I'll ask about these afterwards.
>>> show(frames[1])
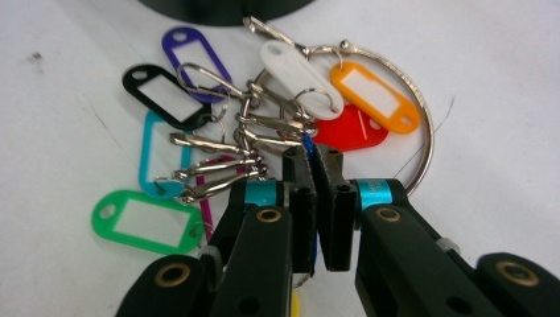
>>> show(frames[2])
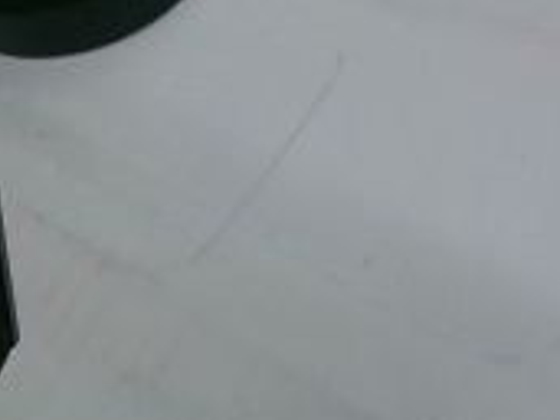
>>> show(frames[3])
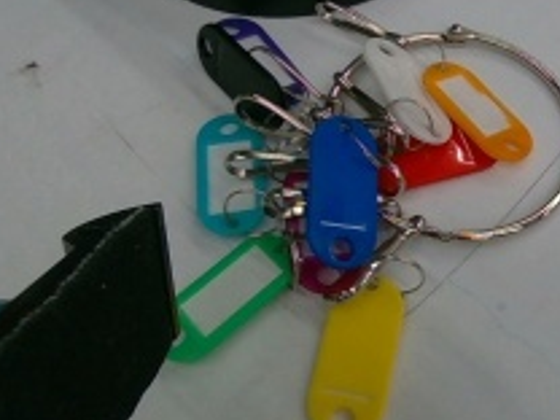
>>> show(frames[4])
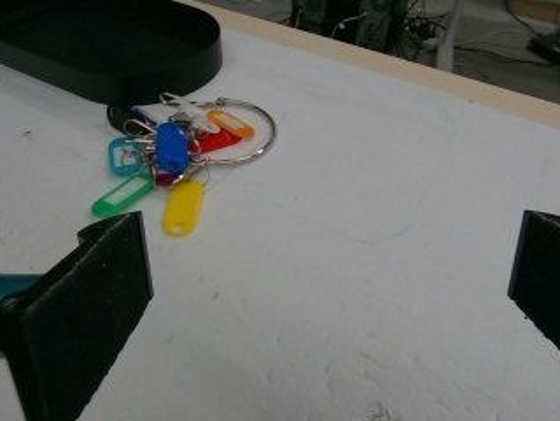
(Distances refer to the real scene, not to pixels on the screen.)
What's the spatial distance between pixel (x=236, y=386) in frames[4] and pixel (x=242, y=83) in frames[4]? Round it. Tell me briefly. Approximately 28 cm.
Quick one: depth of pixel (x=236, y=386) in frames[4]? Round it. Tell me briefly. Roughly 18 cm.
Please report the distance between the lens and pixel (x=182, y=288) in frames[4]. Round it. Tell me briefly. Looks like 22 cm.
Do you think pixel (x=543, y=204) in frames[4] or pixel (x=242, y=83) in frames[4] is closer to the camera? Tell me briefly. Pretty sure it's pixel (x=543, y=204) in frames[4].
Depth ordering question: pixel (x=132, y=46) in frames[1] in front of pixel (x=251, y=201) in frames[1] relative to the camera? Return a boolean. false
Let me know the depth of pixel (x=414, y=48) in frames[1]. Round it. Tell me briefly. I'd estimate 15 cm.
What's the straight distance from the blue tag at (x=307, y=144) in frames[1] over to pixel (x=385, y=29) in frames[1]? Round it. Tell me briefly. 9 cm or so.
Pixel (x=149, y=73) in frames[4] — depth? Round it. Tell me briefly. Somewhere near 32 cm.
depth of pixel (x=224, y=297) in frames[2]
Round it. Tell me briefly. 27 cm from the camera.
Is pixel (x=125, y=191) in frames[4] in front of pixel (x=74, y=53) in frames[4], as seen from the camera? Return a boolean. true
